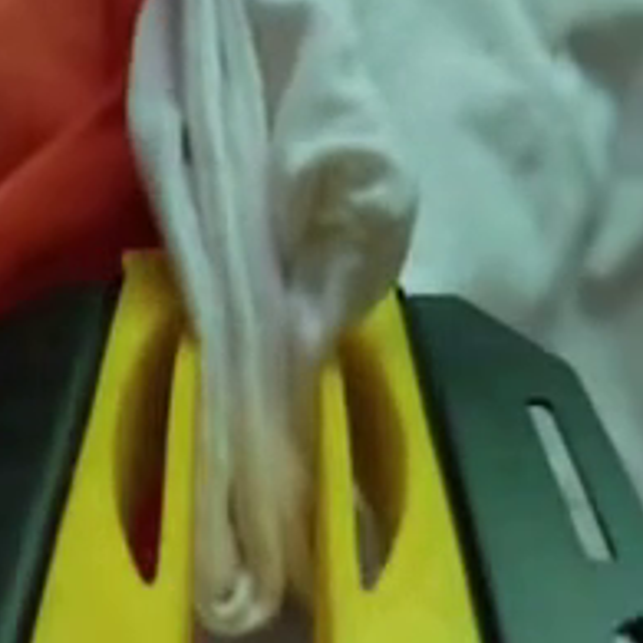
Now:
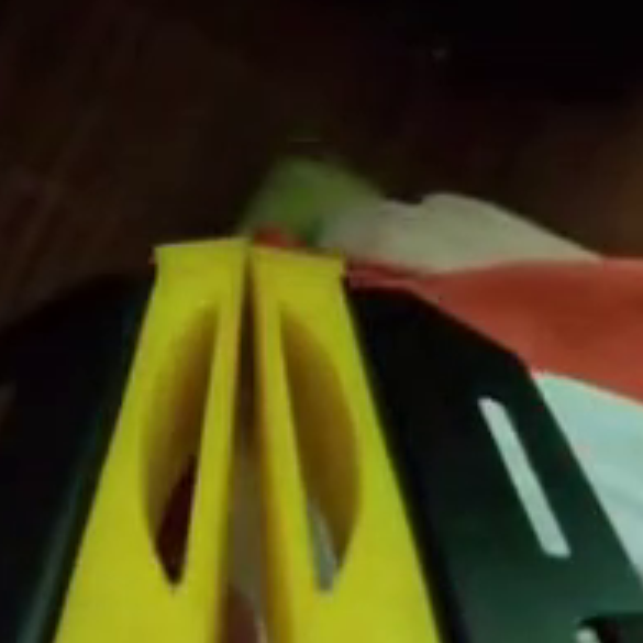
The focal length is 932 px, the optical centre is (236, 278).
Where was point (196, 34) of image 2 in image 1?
out of view
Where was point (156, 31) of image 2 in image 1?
out of view
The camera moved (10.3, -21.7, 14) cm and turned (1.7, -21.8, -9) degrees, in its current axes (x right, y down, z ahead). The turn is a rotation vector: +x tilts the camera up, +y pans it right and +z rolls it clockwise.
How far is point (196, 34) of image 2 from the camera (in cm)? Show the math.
In image 1: out of view, so can't triangulate
Estimated depth ~ 28.6 cm
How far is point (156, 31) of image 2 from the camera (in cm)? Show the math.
In image 1: out of view, so can't triangulate
Estimated depth ~ 28.2 cm
